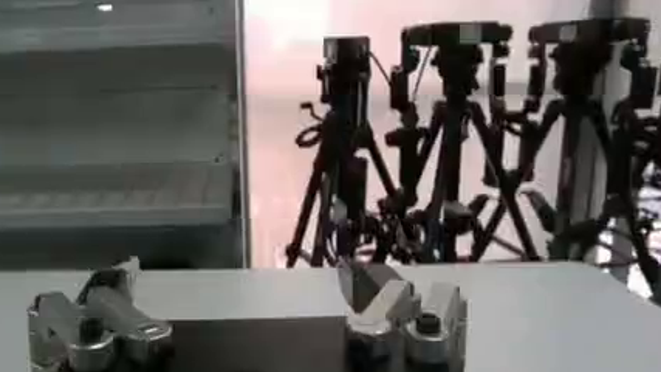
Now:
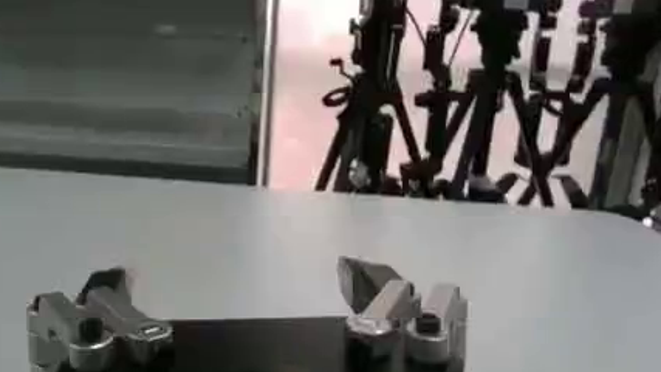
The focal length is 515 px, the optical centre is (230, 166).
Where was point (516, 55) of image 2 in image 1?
[475, 86]
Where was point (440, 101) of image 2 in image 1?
[409, 139]
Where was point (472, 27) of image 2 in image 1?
[432, 61]
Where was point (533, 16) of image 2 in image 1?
[486, 47]
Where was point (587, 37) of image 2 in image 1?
[538, 61]
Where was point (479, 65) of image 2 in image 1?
[441, 97]
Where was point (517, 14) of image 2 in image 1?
[472, 48]
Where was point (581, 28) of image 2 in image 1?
[532, 53]
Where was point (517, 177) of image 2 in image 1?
[487, 198]
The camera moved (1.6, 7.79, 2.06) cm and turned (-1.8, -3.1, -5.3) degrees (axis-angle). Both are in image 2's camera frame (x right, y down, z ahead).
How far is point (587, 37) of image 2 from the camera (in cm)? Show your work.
In image 1: (538, 61)
Lens distortion: small
Corrected for the turn = (538, 61) rotated by (1.8, 3.1, 5.3) degrees = (589, 72)
Disparity in y = 72 - 37 = 35 px
Pixels from centre = 72 - 166 = -94 px
Depth = (focal length * move down - pixels from centre * move ahead) / disparity = (515 * 7.79 - (-94) * 2.06) / 35 = (4011.85 - (-193.64)) / 35 = 4205.49 / 35 = 120.2 cm
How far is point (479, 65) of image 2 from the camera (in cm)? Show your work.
In image 1: (441, 97)
Lens distortion: small
Corrected for the turn = (441, 97) rotated by (1.8, 3.1, 5.3) degrees = (482, 100)
Disparity in y = 100 - 65 = 35 px
Pixels from centre = 100 - 166 = -66 px
Depth = (focal length * move down - pixels from centre * move ahead) / disparity = (515 * 7.79 - (-66) * 2.06) / 35 = (4011.85 - (-135.96)) / 35 = 4147.81 / 35 = 118.5 cm
